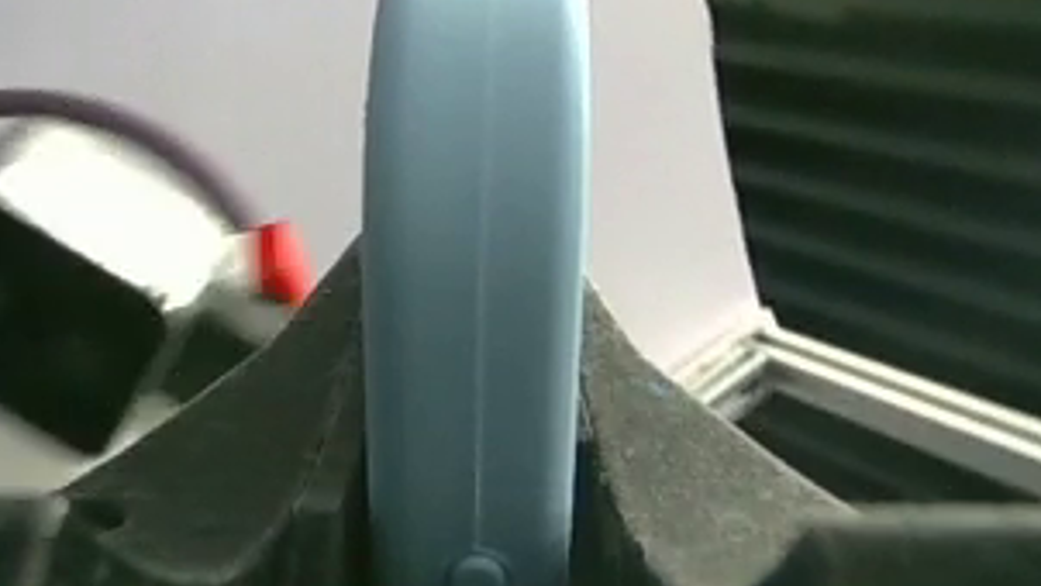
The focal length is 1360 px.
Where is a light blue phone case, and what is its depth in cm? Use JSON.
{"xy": [477, 115], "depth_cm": 8.5}
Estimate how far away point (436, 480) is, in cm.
8.7
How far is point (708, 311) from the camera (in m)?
0.98
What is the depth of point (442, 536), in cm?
8.8
